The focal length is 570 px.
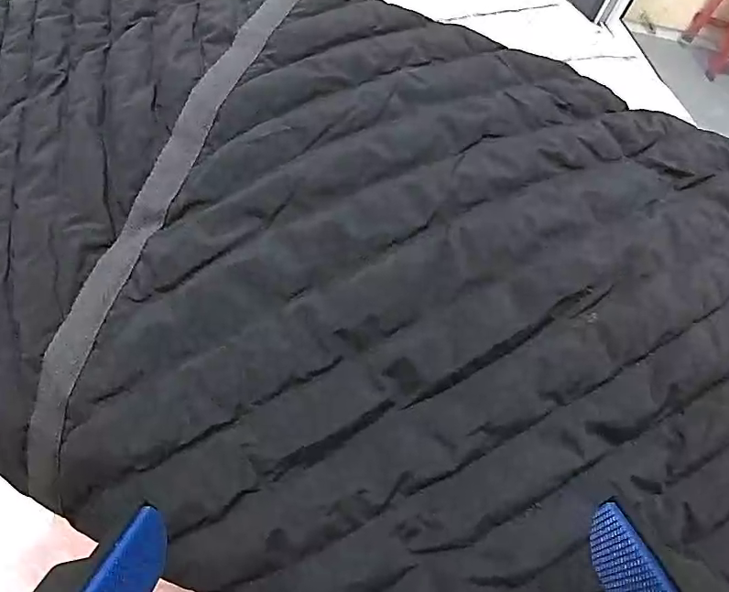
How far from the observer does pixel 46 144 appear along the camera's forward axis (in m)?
0.170

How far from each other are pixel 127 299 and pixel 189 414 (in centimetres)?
3.7

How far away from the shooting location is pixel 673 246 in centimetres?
16.8

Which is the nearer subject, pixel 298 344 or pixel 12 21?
pixel 298 344

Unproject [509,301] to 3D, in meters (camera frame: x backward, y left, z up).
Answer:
(-0.155, -0.041, -0.001)

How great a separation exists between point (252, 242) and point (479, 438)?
0.082 metres

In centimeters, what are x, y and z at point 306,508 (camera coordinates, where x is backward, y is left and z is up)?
(-13.8, 1.5, -5.5)

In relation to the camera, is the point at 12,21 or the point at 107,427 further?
the point at 12,21

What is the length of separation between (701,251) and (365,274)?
0.118 m

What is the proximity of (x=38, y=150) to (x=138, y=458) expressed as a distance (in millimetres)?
115

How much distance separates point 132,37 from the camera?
7.46 inches

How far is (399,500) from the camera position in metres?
0.141

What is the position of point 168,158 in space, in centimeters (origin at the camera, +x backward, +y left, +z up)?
(-16.0, 5.9, 4.2)

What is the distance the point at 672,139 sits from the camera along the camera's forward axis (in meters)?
0.187

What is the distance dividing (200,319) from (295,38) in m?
0.098

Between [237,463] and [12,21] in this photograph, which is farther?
[12,21]

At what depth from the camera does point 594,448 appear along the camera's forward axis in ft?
0.482

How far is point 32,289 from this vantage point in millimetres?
151

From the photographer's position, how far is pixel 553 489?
14.3 centimetres

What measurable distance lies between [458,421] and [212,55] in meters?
0.145

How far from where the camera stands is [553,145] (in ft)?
0.563
